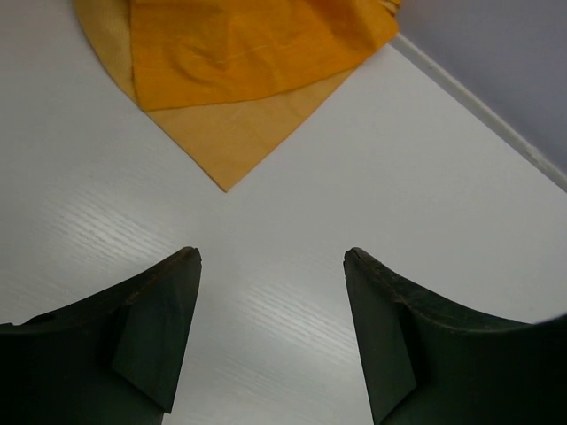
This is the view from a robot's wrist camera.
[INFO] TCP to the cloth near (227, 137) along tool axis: 17.1cm
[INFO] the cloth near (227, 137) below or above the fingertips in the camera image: above
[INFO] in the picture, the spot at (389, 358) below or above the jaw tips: below
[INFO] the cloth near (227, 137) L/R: left
